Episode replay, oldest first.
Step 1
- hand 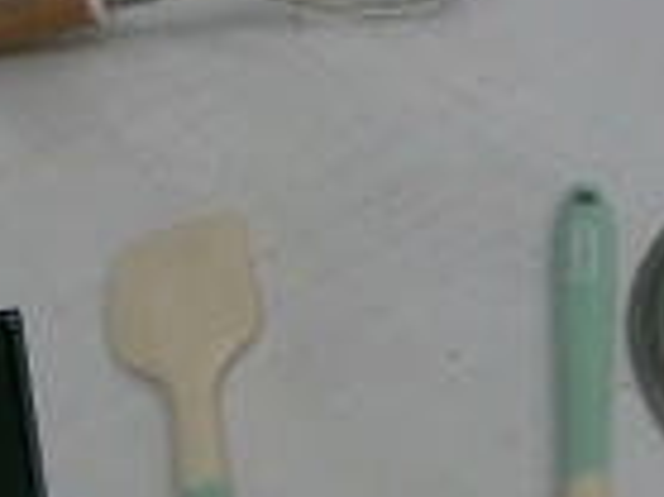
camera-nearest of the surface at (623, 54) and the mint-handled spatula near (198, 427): the mint-handled spatula near (198, 427)
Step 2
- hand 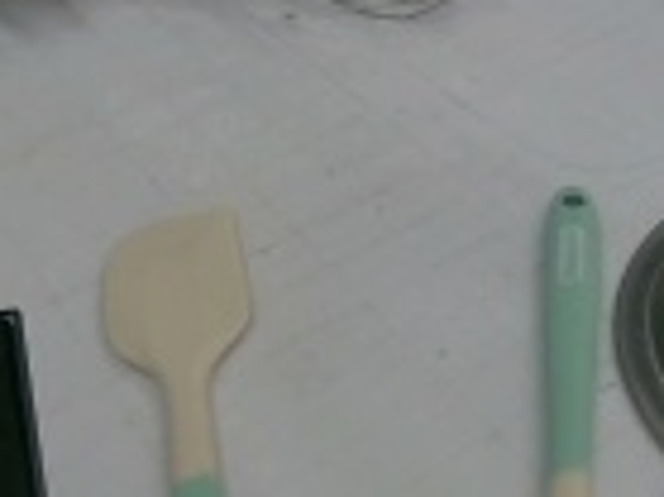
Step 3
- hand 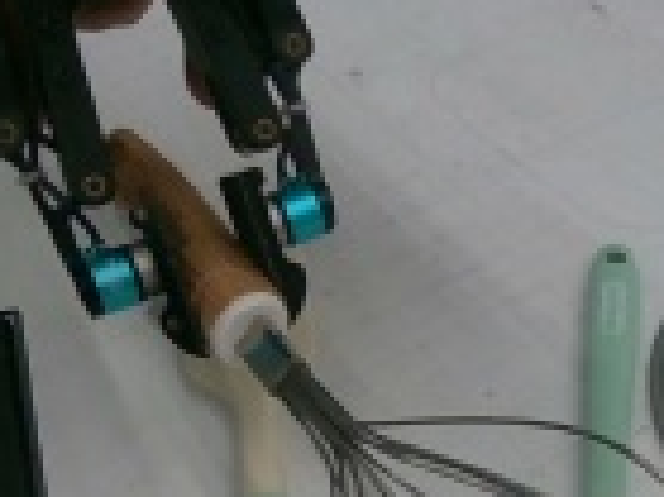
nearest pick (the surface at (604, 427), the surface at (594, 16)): the surface at (604, 427)
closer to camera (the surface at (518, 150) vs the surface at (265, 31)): the surface at (265, 31)
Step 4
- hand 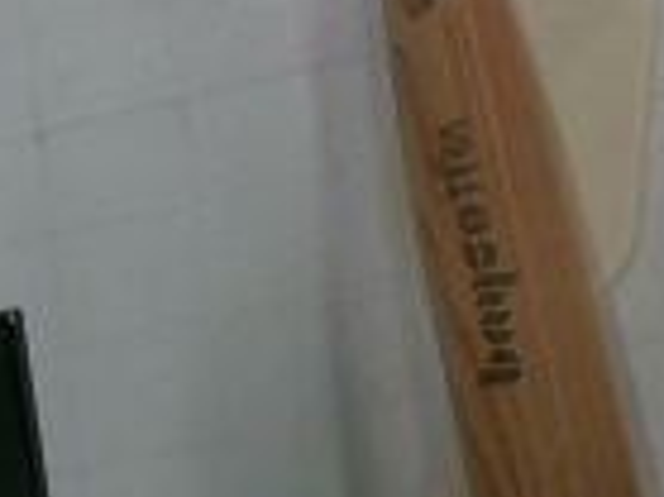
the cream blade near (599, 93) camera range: 16.9 centimetres
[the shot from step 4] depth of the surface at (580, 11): 17.5 centimetres
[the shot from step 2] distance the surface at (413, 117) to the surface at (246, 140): 5.8 centimetres
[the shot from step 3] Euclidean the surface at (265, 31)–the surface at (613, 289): 13.6 centimetres
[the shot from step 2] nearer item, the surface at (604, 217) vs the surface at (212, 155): the surface at (604, 217)
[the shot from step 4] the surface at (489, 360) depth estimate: 13.1 centimetres
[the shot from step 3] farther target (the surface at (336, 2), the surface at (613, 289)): the surface at (336, 2)
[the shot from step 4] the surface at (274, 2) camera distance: 18.5 centimetres
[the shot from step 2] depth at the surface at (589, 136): 33.9 centimetres
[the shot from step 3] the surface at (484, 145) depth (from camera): 39.7 centimetres
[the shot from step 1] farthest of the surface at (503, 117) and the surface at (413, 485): the surface at (503, 117)
